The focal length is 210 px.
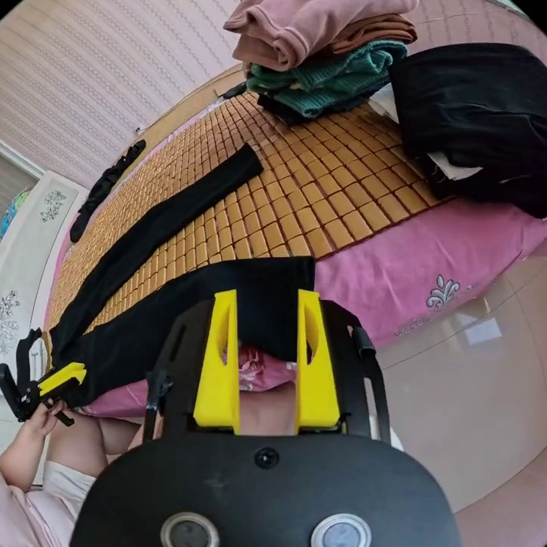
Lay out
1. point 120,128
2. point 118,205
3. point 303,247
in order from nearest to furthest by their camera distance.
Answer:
point 303,247 → point 118,205 → point 120,128

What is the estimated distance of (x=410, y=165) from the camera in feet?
0.640

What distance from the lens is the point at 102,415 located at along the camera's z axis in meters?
0.327

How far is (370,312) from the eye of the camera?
0.176m

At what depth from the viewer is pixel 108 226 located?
58.0cm

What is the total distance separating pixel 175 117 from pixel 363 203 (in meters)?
1.127

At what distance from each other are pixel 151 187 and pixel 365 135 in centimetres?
53.3

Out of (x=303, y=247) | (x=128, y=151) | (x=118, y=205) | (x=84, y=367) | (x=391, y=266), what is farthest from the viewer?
(x=128, y=151)

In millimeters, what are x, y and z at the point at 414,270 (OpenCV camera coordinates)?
(125, -5, 164)

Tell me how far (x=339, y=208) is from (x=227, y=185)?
174 millimetres

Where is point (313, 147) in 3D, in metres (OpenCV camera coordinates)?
(0.058, -0.181, 0.273)

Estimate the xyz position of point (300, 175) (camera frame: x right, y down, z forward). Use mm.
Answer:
(35, -127, 259)

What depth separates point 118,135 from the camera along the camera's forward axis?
3.783 feet

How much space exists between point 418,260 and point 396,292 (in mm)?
36

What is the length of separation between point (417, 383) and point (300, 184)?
548 mm

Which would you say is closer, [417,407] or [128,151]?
[417,407]

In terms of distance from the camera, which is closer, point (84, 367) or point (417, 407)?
point (84, 367)

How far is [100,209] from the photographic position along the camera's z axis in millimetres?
777

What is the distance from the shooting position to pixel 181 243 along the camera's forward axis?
1.022 ft

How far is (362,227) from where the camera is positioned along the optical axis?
0.193 metres

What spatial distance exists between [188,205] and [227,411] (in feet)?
1.120

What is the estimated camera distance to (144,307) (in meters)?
0.278

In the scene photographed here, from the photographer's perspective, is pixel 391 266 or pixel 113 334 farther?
pixel 113 334
